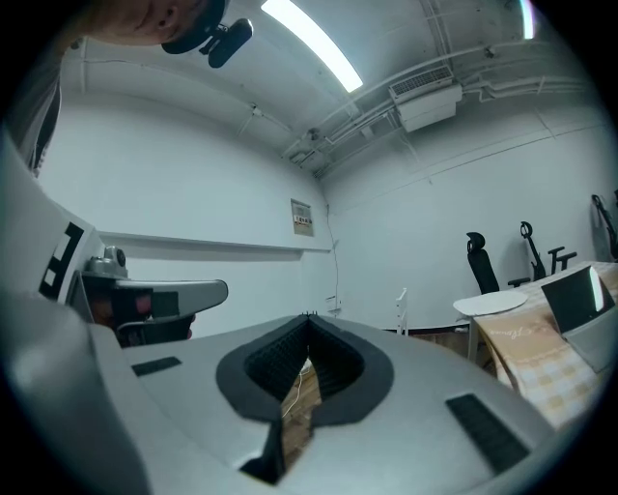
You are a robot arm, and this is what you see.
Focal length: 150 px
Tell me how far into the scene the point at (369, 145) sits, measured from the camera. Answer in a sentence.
I'd estimate 1.94 meters.
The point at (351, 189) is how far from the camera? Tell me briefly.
About 2.26 meters from the camera.
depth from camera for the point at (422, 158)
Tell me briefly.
Roughly 1.50 meters.
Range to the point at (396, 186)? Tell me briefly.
Around 1.78 meters.
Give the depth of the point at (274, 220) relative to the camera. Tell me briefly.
Around 1.63 meters.
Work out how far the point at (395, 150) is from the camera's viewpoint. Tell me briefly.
Estimated at 1.75 meters.
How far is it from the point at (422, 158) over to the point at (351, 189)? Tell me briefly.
Approximately 1.17 meters.
